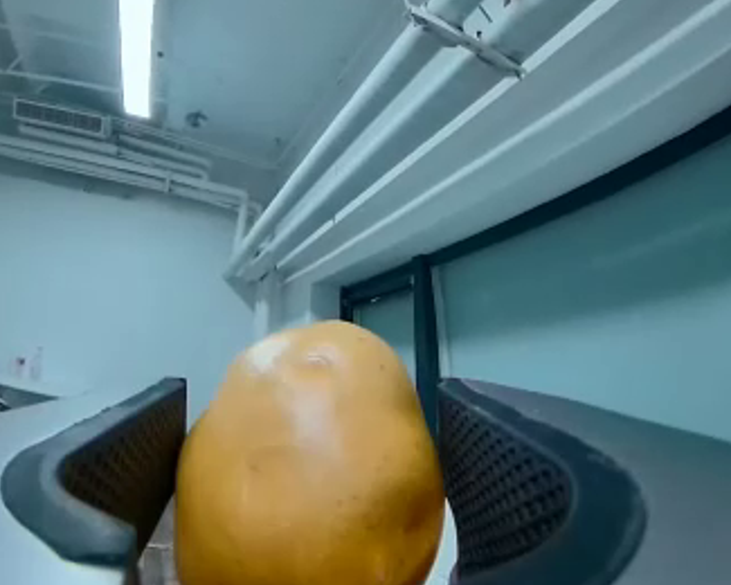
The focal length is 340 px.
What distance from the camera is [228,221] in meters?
3.532

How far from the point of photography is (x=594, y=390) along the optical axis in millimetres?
1167

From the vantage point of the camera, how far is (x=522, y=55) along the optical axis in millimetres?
804

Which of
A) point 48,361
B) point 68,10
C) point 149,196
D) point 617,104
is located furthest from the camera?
point 149,196

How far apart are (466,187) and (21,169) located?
13.347 ft

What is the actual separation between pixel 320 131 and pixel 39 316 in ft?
10.082

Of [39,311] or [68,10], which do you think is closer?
[68,10]

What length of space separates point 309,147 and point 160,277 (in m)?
1.965

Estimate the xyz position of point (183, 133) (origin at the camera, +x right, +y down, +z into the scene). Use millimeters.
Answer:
(-1790, -1516, 2777)

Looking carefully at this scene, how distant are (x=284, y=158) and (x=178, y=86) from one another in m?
1.299

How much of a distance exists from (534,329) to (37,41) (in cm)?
400.9

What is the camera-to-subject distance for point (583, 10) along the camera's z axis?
634 millimetres

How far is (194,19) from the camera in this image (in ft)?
5.430

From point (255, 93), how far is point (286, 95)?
27.9 centimetres

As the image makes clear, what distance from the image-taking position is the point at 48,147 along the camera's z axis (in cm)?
205.1

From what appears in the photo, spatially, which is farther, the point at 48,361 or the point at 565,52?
the point at 48,361

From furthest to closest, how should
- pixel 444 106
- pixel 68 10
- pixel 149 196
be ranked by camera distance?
pixel 149 196 > pixel 68 10 > pixel 444 106

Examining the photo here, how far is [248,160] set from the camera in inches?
125.54

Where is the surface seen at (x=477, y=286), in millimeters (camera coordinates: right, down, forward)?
(562, -17, 1702)

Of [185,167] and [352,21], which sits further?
[185,167]

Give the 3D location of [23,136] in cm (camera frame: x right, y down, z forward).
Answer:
(-312.1, -127.0, 194.5)

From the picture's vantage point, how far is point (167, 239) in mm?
3113

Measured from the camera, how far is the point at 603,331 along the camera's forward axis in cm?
115.5
